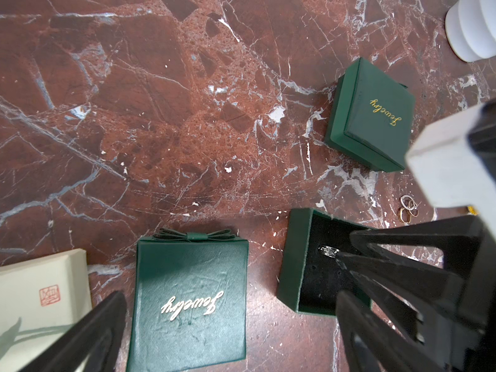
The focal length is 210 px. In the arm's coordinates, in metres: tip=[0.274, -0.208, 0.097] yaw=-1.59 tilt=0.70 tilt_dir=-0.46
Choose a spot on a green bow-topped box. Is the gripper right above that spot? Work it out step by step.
Green bow-topped box: pixel (189, 309)
Going straight down, the gripper lands at: (203, 270)
Offset right in the picture ~ -0.009 m
Offset up in the picture ~ -0.024 m
Picture right, in the arm's axes = (cos(yaw), sin(yaw)) = (cos(-1.59), sin(-1.59)) = (-0.019, -1.000)
Picture up, in the arm's axes = (-sin(yaw), cos(yaw)) = (1.000, -0.019)
Move = offset right * picture right + offset up * picture up = -0.009 * (-0.019, -1.000) + (-0.024) * (1.000, -0.019) = (-0.024, 0.009) m
New position = tip + move = (0.274, -0.208) + (-0.024, 0.009) = (0.250, -0.199) m
Length of the move = sqrt((-0.024)**2 + 0.009**2) = 0.026 m
Lined up (within 0.02 m)? 0.026 >= 0.02, so no
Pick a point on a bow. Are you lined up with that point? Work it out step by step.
Bow: pixel (167, 234)
Going straight down, the gripper lands at: (203, 270)
Offset right in the picture ~ -0.026 m
Offset up in the picture ~ 0.024 m
Picture right, in the arm's axes = (cos(yaw), sin(yaw)) = (cos(-1.59), sin(-1.59)) = (-0.019, -1.000)
Picture up, in the arm's axes = (-sin(yaw), cos(yaw)) = (1.000, -0.019)
Move = offset right * picture right + offset up * picture up = -0.026 * (-0.019, -1.000) + 0.024 * (1.000, -0.019) = (0.024, 0.026) m
New position = tip + move = (0.274, -0.208) + (0.024, 0.026) = (0.298, -0.182) m
Length of the move = sqrt(0.024**2 + 0.026**2) = 0.035 m
Lined up (within 0.02 m)? 0.035 >= 0.02, so no
